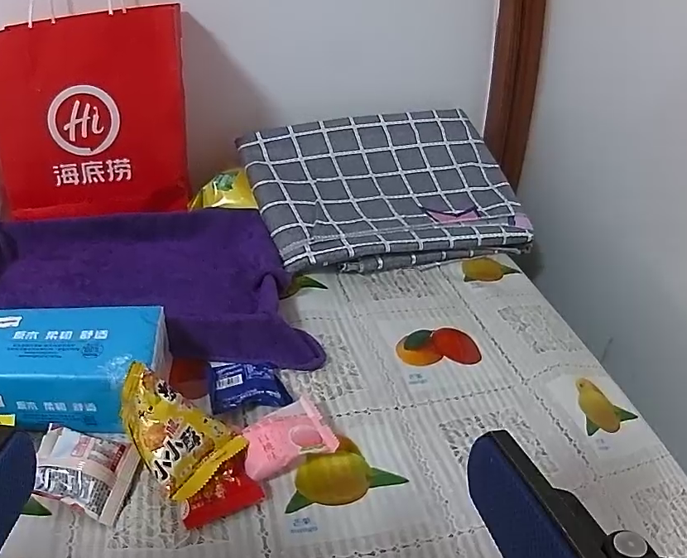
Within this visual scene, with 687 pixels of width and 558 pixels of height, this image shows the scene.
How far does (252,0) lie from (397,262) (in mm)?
378

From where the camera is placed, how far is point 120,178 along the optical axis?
54.5cm

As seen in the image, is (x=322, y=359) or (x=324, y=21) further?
(x=324, y=21)

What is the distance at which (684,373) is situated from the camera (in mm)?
487

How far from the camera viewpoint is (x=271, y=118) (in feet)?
2.217

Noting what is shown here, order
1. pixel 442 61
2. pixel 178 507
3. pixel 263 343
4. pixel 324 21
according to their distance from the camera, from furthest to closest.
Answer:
pixel 442 61 > pixel 324 21 > pixel 263 343 > pixel 178 507

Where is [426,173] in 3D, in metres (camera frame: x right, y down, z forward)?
(0.114, -0.140, 0.671)

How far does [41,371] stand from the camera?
0.309 meters

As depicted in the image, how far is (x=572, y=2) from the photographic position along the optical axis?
57.2 centimetres

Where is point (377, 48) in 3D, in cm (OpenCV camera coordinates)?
(5.6, -31.9, 66.2)

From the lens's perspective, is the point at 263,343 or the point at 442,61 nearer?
the point at 263,343

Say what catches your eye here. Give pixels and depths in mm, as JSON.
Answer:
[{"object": "yellow bag", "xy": [181, 435], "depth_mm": 294}, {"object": "dark blue packet", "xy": [243, 385], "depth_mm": 381}, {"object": "pale pink wrapper", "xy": [285, 443], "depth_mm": 333}]

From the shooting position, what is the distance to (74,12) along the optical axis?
1.684 ft

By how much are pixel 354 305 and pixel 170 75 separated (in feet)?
1.032

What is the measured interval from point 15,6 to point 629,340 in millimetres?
885

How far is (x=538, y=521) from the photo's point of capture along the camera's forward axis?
0.263ft

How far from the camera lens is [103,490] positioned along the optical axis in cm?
28.8

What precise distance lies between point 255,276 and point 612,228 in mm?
453
